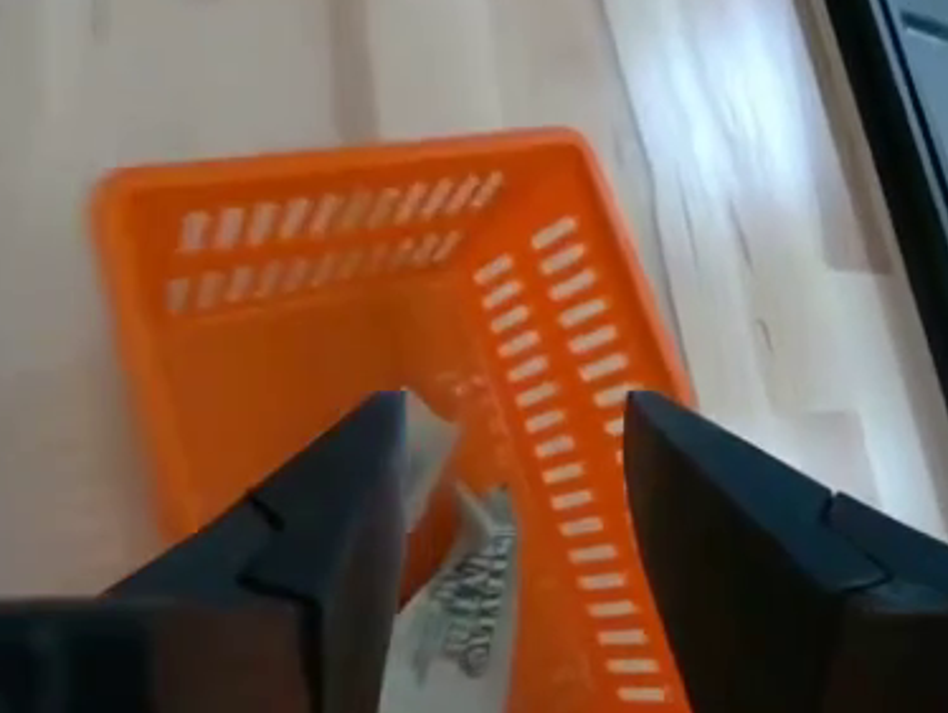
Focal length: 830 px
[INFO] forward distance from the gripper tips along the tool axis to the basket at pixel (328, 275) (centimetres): 9
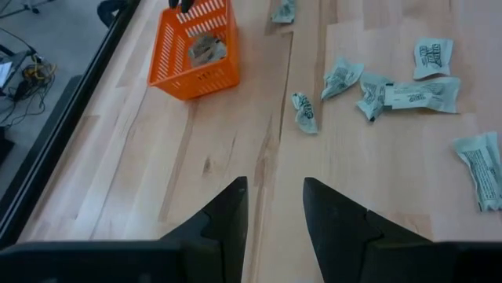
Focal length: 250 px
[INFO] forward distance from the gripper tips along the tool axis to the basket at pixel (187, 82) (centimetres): 22
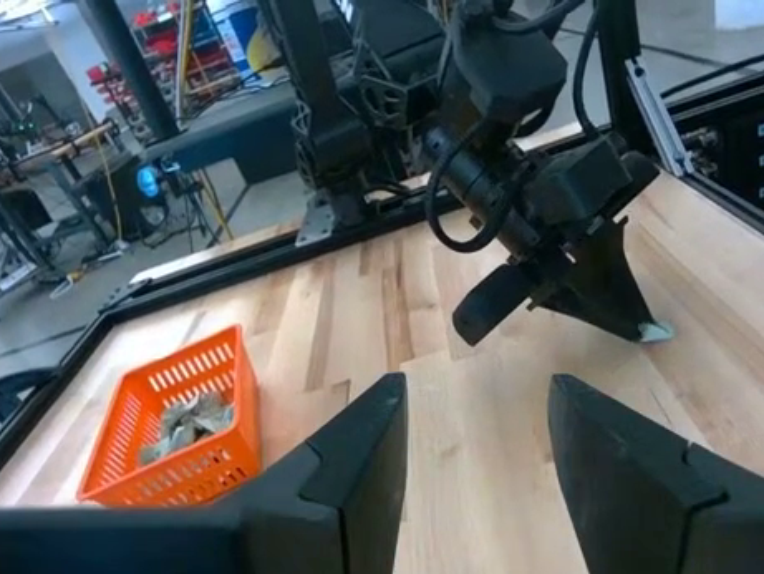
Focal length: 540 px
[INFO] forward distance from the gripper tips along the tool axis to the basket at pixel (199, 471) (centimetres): 20
